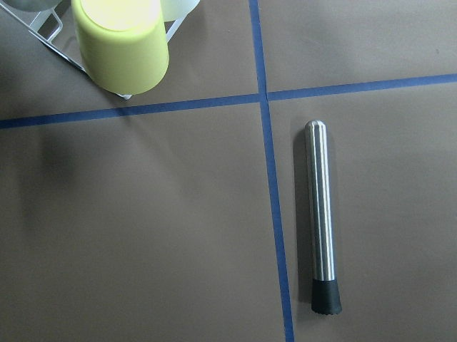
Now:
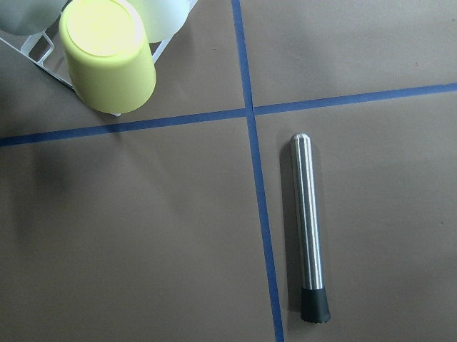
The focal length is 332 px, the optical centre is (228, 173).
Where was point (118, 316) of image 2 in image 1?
[125, 304]
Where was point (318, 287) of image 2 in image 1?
[330, 278]
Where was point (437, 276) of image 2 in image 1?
[451, 270]
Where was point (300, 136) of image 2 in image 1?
[316, 123]
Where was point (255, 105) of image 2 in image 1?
[269, 91]
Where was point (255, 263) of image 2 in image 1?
[265, 253]
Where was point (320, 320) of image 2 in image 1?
[331, 312]
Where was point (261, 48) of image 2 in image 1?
[277, 31]
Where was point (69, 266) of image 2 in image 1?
[76, 251]
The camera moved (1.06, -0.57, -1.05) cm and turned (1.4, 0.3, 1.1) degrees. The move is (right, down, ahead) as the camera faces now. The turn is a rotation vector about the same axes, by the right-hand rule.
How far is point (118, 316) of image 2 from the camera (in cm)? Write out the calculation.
Same point in image 1: (125, 304)
Lens distortion: small
Corrected for the turn = (125, 304) rotated by (-1.4, -0.3, -1.1) degrees = (125, 316)
Shift in x = 125 − 118 = 7 px, too small to triangulate
Estimated depth ≈ 37.4 cm
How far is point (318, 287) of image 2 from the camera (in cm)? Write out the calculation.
Same point in image 1: (330, 278)
Lens distortion: small
Corrected for the turn = (330, 278) rotated by (-1.4, -0.3, -1.1) degrees = (331, 285)
Shift in x = 331 − 318 = 13 px
Pixels from centre = 331 − 228 = 103 px
Depth = (focal length × move right − pixels from centre × move ahead) / shift = (332 × 1.06 − 103 × (-1.05)) / 13 = (351.92 − (-108.15)) / 13 = 460.07 / 13 = 35.4 cm
